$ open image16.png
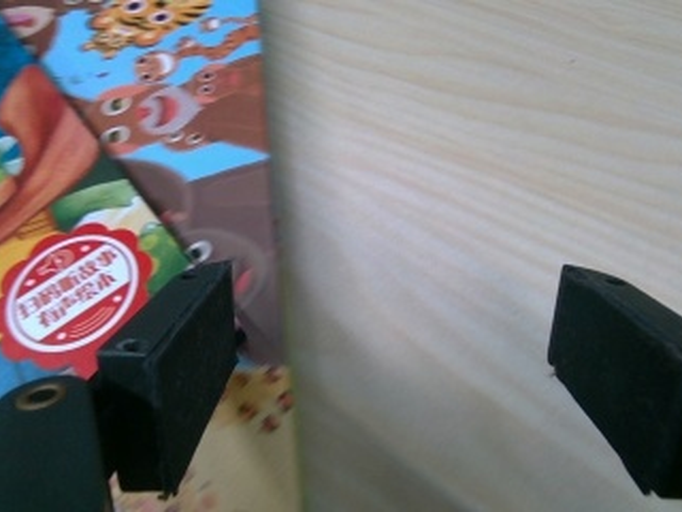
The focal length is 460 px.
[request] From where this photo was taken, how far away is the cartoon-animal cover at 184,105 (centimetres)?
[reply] roughly 15.1 cm
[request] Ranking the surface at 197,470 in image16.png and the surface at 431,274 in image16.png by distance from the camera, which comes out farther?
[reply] the surface at 431,274 in image16.png
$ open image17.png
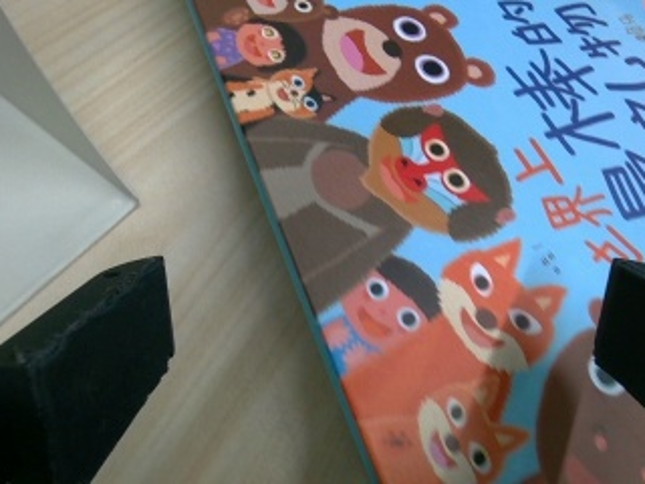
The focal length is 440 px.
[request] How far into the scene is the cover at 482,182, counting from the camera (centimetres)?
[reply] roughly 11.9 cm
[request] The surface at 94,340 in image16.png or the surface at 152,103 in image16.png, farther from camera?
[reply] the surface at 152,103 in image16.png
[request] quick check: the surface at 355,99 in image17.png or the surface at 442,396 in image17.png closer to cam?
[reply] the surface at 442,396 in image17.png
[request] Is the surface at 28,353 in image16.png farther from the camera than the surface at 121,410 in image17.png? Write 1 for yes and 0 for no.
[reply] 1
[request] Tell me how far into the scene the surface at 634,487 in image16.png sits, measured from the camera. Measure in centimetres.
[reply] roughly 11.3 cm
